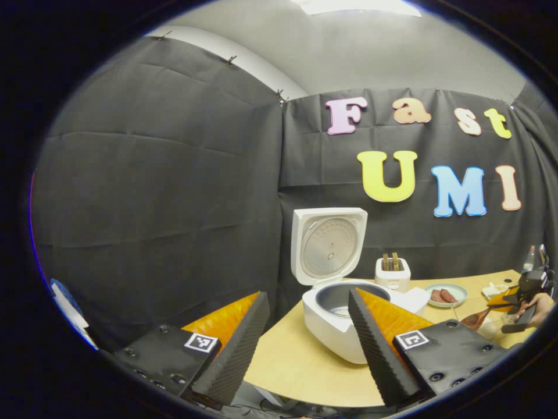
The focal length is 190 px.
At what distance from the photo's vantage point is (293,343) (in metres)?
0.429

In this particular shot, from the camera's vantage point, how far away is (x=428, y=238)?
74.1 centimetres

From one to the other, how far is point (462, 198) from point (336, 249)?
0.817 m

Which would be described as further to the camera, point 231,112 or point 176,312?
point 231,112

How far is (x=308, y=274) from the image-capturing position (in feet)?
1.783

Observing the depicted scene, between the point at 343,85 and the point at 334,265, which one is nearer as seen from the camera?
the point at 334,265

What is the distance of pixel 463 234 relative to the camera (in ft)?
1.974

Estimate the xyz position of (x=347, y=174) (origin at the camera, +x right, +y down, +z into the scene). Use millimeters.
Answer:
(400, -237, 1031)

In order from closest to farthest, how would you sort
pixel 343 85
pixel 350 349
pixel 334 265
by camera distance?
pixel 350 349, pixel 334 265, pixel 343 85

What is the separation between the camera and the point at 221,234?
884 millimetres

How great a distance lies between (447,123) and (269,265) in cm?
155.9

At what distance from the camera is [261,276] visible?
3.502ft

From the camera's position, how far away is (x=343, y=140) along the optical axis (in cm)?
106.7

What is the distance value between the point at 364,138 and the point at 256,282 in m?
1.196

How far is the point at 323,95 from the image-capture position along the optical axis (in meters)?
1.194

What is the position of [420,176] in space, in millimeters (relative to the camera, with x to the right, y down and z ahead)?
(766, -214, 788)

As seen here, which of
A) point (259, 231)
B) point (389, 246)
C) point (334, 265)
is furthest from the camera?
point (259, 231)

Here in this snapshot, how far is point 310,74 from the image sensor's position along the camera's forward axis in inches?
84.52

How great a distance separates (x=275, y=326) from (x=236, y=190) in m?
0.763

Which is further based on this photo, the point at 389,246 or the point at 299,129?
the point at 299,129

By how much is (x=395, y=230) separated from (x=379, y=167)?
414mm

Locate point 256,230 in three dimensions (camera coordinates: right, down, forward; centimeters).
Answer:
(-13.6, 13.6, 107.9)

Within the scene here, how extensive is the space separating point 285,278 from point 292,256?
0.746 meters
